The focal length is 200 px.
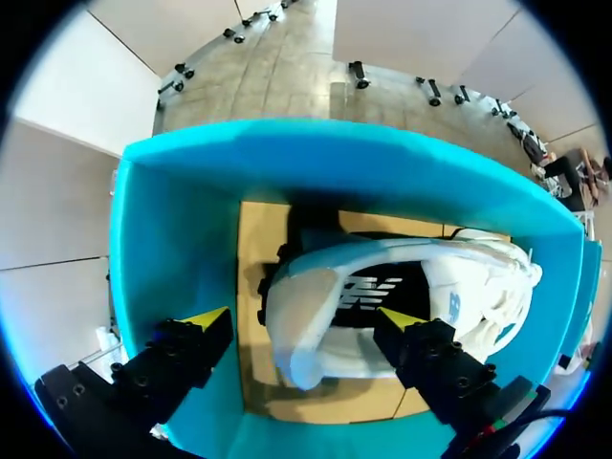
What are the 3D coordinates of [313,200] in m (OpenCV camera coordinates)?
(0.007, -0.026, 0.151)

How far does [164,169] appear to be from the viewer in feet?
0.248

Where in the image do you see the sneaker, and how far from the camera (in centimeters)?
(361, 290), 14.0 centimeters

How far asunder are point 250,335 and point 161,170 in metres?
0.178

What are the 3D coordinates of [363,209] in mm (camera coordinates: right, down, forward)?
(50, -20, 164)

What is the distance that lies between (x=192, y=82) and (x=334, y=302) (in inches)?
67.78

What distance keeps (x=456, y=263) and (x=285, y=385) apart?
217 millimetres

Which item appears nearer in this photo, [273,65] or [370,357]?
[370,357]

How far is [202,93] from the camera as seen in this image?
101.2cm

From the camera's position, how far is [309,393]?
0.186 metres

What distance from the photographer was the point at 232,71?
1001 mm

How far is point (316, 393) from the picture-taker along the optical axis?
0.186m

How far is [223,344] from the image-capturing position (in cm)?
9.0

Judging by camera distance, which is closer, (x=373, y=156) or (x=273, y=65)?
(x=373, y=156)

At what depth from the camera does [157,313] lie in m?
0.078

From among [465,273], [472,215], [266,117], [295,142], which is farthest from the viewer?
[266,117]

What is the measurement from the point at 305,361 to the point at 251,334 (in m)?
0.148

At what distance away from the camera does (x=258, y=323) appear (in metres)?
0.188

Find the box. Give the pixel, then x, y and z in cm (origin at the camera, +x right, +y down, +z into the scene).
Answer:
(172, 220), at (-7.0, -0.7, 9.1)
